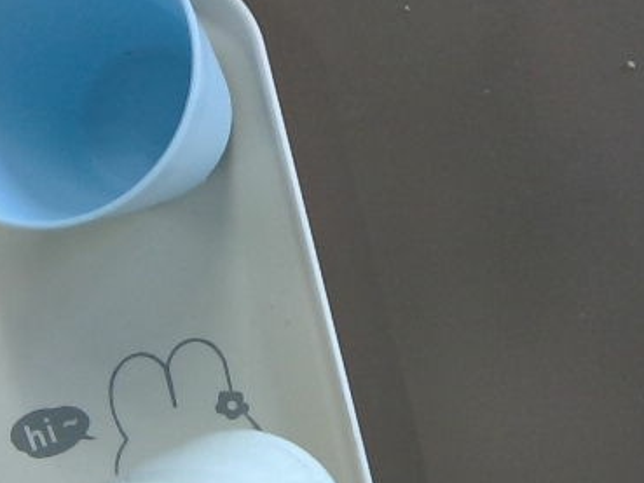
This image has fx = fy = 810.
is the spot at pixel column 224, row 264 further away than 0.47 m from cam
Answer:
No
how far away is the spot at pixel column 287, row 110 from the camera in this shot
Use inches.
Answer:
~10.5 in
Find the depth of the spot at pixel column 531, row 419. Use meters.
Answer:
~0.258 m
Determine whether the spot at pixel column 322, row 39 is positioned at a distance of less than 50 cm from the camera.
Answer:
Yes
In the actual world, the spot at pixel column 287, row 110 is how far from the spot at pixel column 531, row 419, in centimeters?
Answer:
~12.7 cm
